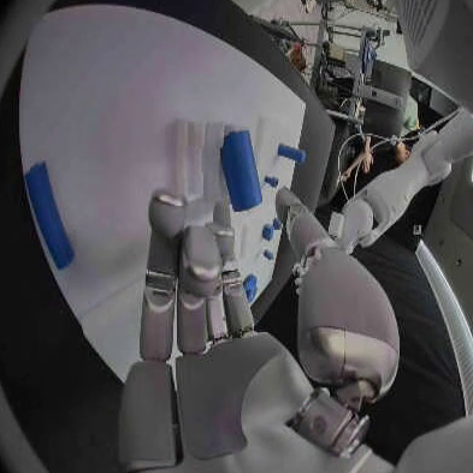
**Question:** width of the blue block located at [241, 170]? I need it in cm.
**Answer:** around 2.9 cm

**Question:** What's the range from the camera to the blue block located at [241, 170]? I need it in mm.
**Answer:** around 139 mm

